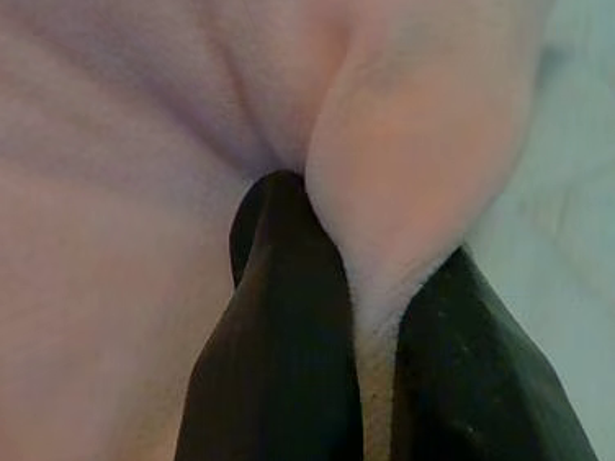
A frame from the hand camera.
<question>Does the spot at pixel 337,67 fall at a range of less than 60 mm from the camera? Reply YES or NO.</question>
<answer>NO</answer>
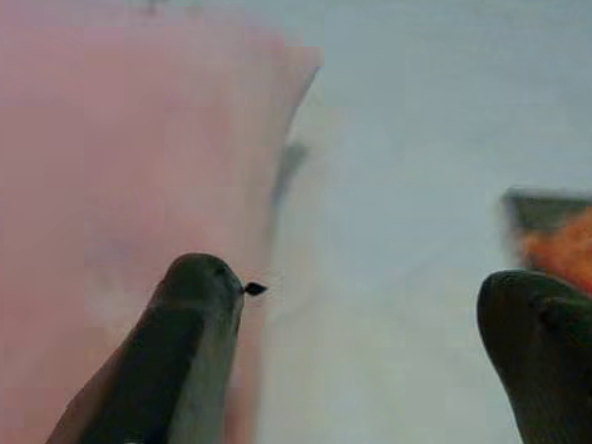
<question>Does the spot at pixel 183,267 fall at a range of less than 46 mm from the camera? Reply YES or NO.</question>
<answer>NO</answer>
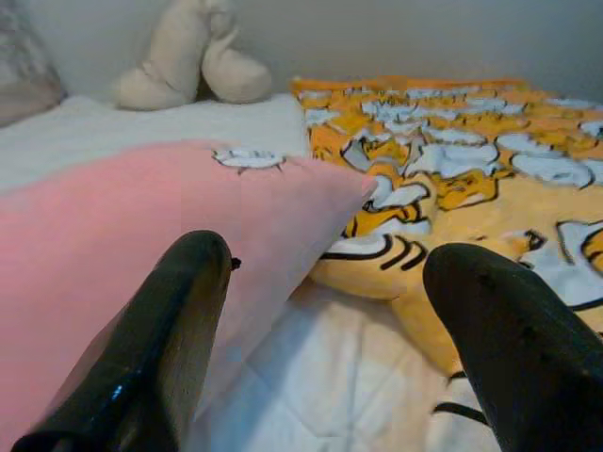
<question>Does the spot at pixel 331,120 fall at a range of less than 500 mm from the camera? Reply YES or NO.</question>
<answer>NO</answer>
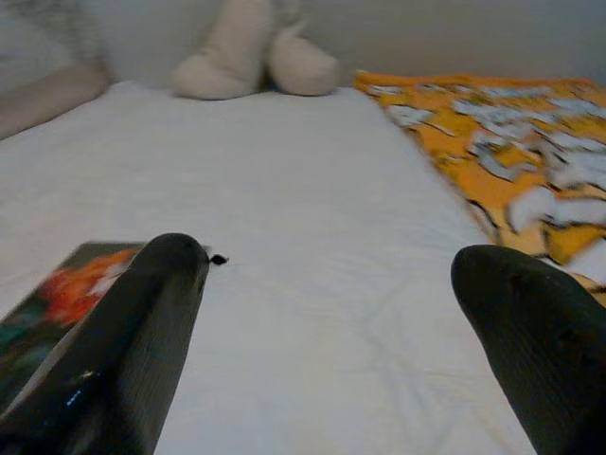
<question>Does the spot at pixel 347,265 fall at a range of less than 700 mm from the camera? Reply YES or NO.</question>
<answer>YES</answer>
